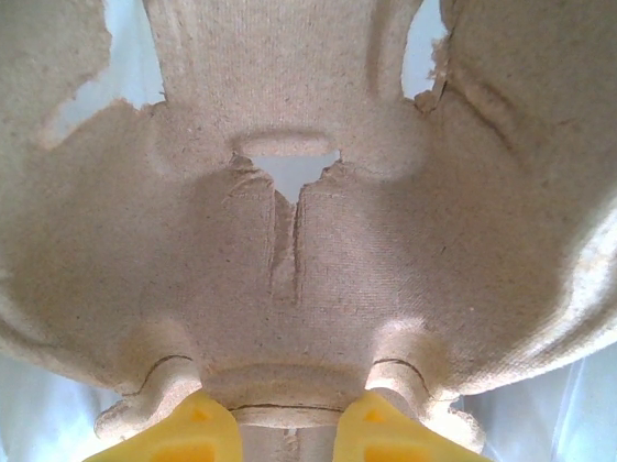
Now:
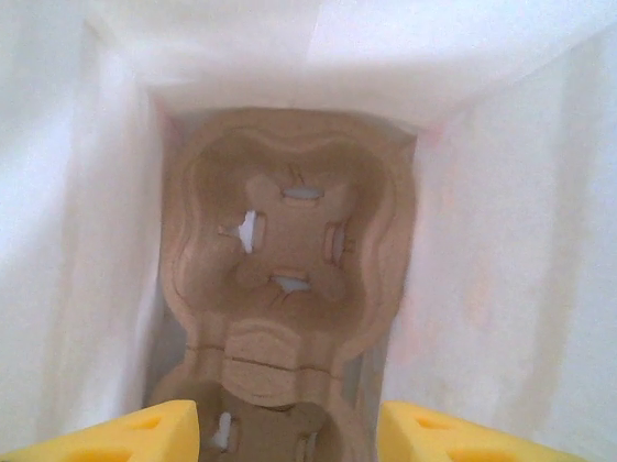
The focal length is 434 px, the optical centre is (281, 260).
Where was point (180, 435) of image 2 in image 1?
on the gripper
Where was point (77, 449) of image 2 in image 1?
on the gripper
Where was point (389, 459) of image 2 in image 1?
on the gripper
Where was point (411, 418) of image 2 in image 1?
on the gripper
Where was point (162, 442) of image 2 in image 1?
on the gripper
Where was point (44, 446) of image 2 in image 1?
on the gripper
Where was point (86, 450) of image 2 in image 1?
on the gripper
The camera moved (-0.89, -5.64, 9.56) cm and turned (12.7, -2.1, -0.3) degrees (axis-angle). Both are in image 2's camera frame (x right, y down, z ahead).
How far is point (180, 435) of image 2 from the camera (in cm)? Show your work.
Match in image 1: it moves with the camera, so can't triangulate
Estimated depth ≈ 8.0 cm
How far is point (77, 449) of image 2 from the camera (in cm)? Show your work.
Match in image 1: it moves with the camera, so can't triangulate
Estimated depth ≈ 7.0 cm
